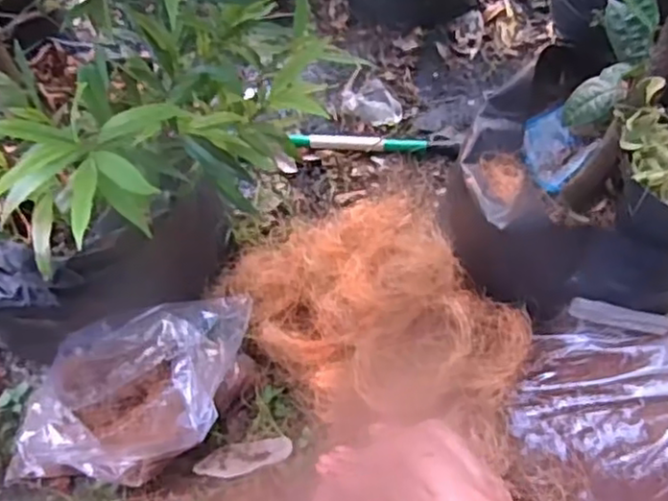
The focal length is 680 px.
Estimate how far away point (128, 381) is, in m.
0.797
